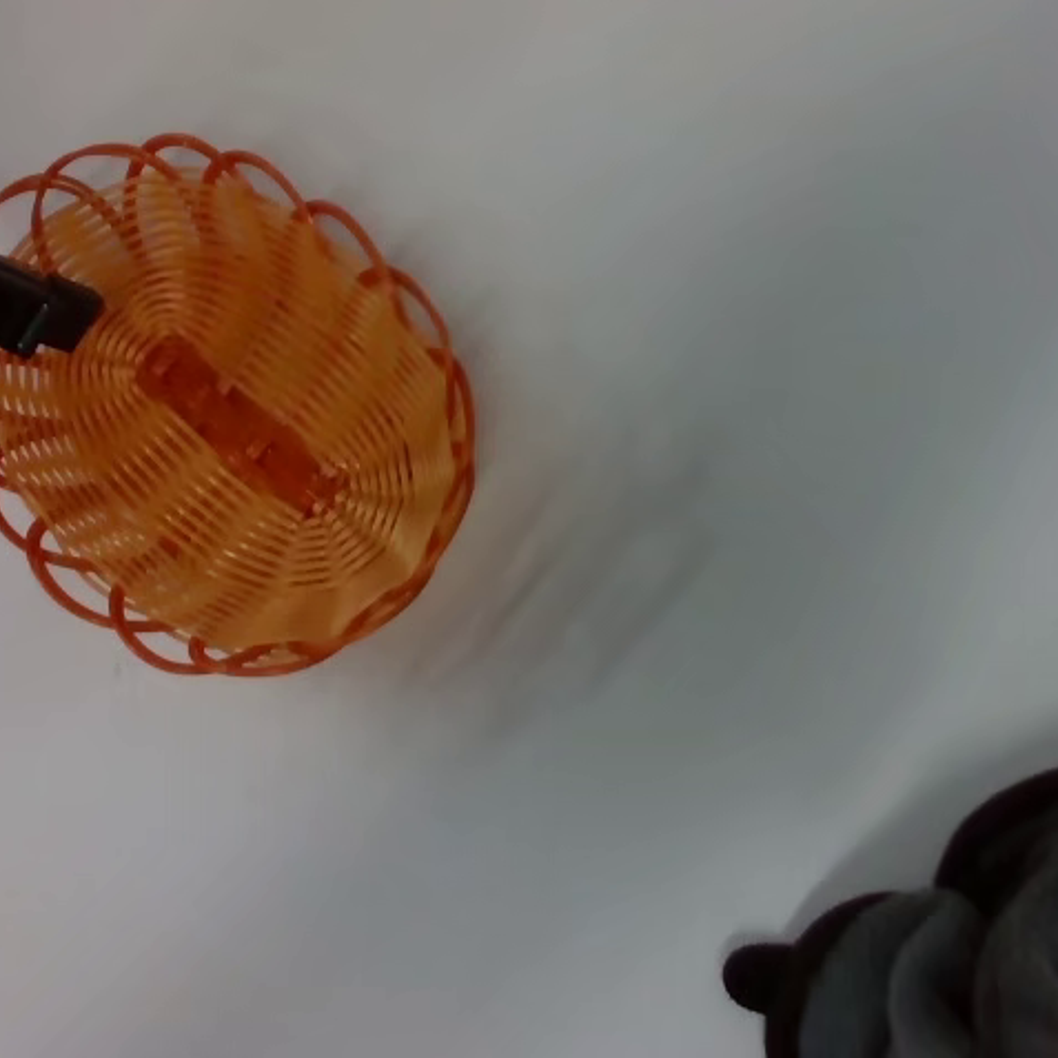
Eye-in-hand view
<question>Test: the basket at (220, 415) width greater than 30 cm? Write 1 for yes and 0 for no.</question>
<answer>0</answer>
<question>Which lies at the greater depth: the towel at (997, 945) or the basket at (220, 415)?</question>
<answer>My answer is the basket.</answer>
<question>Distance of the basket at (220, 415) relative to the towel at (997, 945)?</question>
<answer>My estimate is 20.6 cm.</answer>
